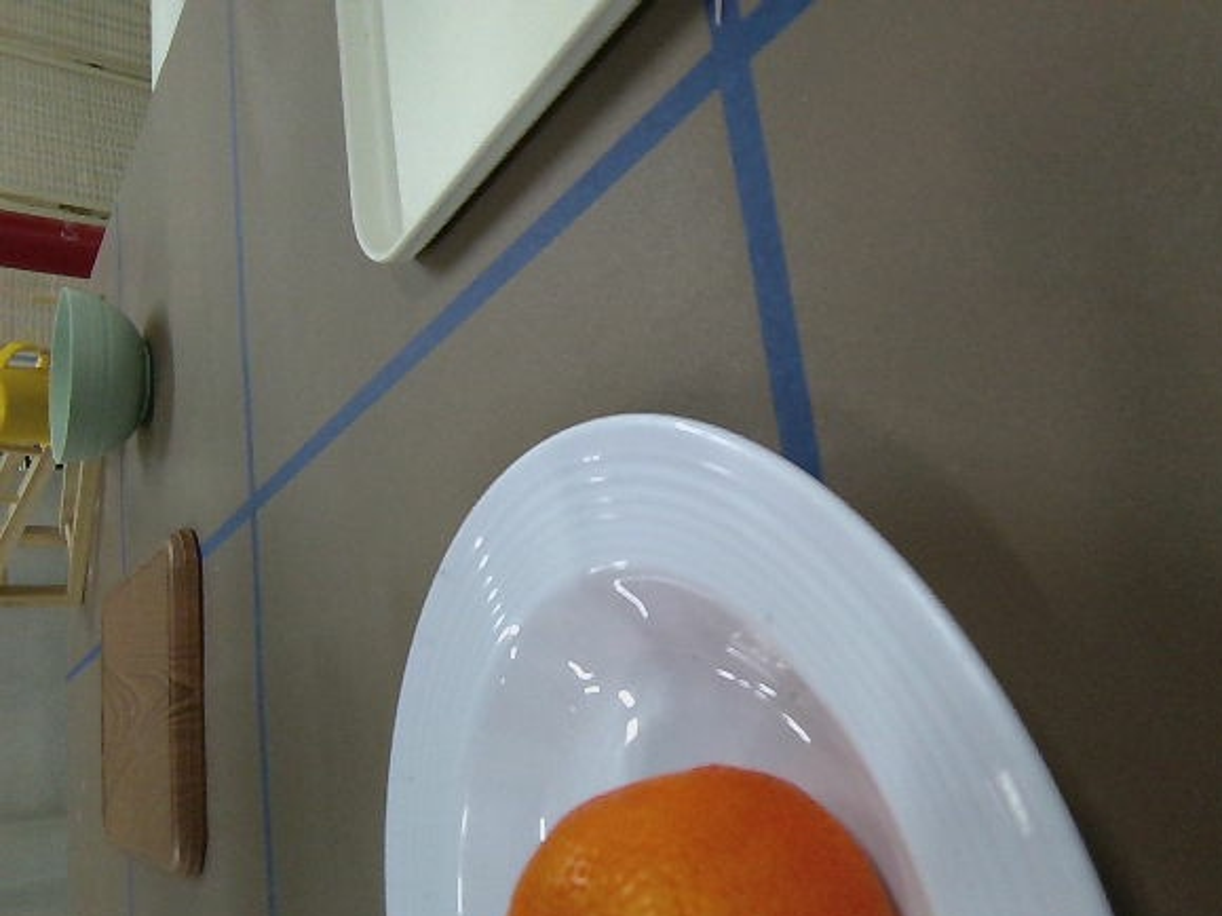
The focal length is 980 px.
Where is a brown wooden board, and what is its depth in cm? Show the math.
Location: (153, 611)
Opposite edges: (149, 561), (156, 864)
Apparent span = √((156 − 149)² + (864 − 561)²) = 303 px
True span ≈ 20.2 cm
Depth = focal length × true span ÷ apparent span = 980 × 20.2 ÷ 303 = 65.3 cm
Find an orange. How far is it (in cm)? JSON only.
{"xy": [705, 891], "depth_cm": 14.7}
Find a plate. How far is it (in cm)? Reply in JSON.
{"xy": [655, 602], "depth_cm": 20.0}
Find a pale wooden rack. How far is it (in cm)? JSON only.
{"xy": [34, 469], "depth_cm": 93.2}
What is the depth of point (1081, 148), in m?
0.154
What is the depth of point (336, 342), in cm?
42.6
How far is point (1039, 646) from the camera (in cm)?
15.8
